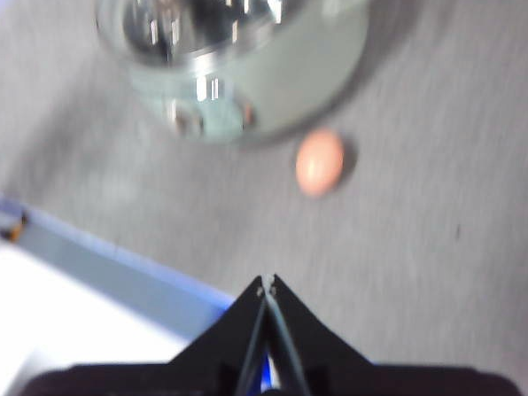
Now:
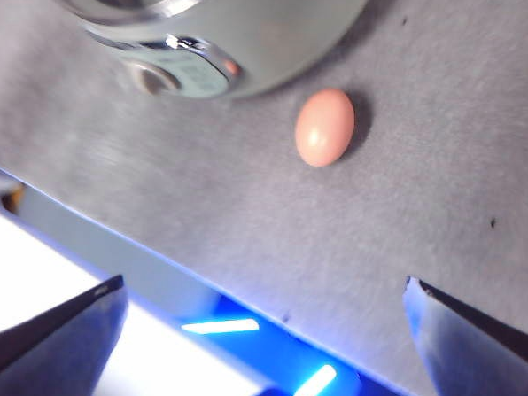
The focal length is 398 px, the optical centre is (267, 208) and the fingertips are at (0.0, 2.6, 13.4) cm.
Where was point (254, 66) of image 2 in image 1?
[265, 111]
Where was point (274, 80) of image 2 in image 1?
[278, 125]
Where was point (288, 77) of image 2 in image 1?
[290, 123]
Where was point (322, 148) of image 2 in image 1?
[318, 179]
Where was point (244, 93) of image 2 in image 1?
[254, 135]
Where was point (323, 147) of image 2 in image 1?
[319, 179]
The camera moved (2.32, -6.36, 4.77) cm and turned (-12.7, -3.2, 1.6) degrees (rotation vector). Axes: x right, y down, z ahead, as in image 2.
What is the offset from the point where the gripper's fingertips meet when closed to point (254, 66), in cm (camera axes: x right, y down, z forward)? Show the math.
Match in image 1: (265, 111)
Lens distortion: small
Without the rotation = (265, 111) rotated by (12.7, 3.2, -1.6) degrees = (284, 10)
Disparity in y = 10 − 66 = -56 px
Pixels from centre = 10 − 208 = -198 px
Depth = (focal length × move down − pixels from centre × move ahead) / disparity = (398 × (-6.36) − (-198) × 4.77) / (-56) = (-2531.28 − (-944.46)) / (-56) = -1586.82 / (-56) = 28.3 cm
Right of the camera = (x − centre x) × depth / focal length = (254 − 267) × 28.3 / 398 = -0.9 cm
Down from the camera = (y − centre y) × depth / focal length = (66 − 208) × 28.3 / 398 = -10.1 cm
Offset = (right, down, depth) − fingertips = (-0.9, -10.1, 28.3) − (0.0, 2.6, 13.4) = (-0.9, -12.7, 14.9) cm
If I closed now, would that point be between the fingertips? no
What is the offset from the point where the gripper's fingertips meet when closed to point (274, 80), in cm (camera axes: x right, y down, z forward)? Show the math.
Match in image 1: (278, 125)
Lens distortion: small
Without the rotation = (278, 125) rotated by (12.7, 3.2, -1.6) degrees = (298, 26)
Disparity in y = 26 − 80 = -54 px
Pixels from centre = 26 − 208 = -182 px
Depth = (focal length × move down − pixels from centre × move ahead) / disparity = (398 × (-6.36) − (-182) × 4.77) / (-54) = (-2531.28 − (-868.14)) / (-54) = -1663.14 / (-54) = 30.8 cm
Right of the camera = (x − centre x) × depth / focal length = (274 − 267) × 30.8 / 398 = 0.5 cm
Down from the camera = (y − centre y) × depth / focal length = (80 − 208) × 30.8 / 398 = -9.9 cm
Offset = (right, down, depth) − fingertips = (0.5, -9.9, 30.8) − (0.0, 2.6, 13.4) = (0.5, -12.5, 17.4) cm
If I closed now, would that point be between the fingertips? no
